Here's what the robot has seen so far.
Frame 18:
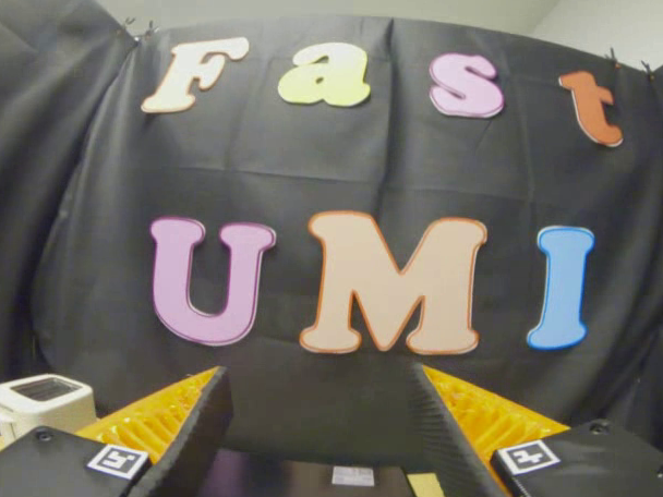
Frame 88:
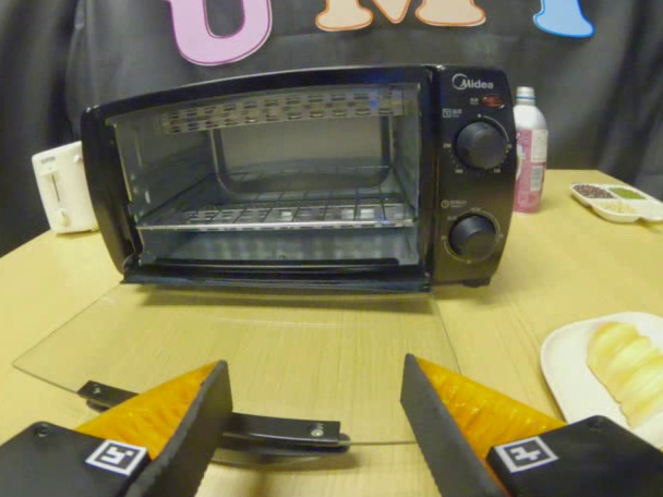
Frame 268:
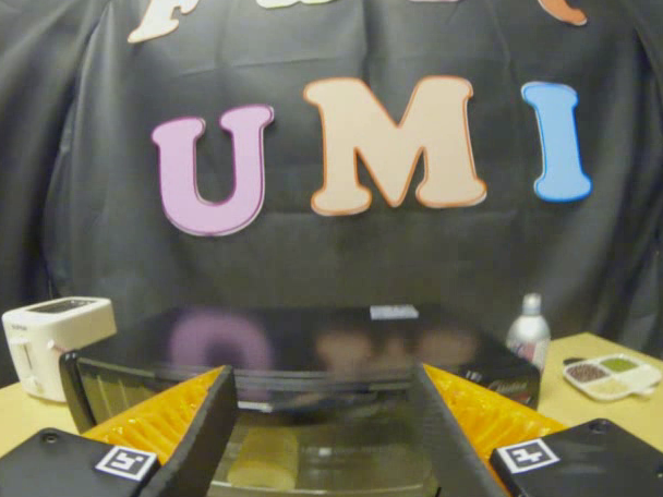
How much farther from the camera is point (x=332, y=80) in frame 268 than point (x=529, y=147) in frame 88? 24.7 cm.
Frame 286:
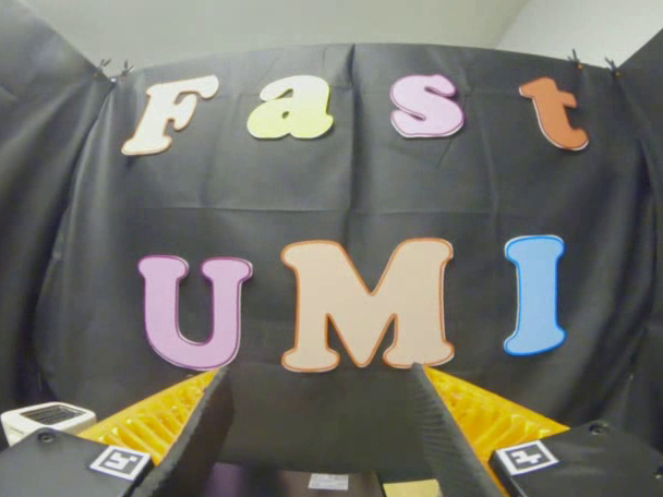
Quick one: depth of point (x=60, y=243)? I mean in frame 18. 72.9 cm.
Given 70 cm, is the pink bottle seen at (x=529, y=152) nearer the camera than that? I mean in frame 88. Yes.
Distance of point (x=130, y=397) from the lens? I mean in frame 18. 65.7 cm.
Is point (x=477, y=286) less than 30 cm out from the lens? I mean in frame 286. No.
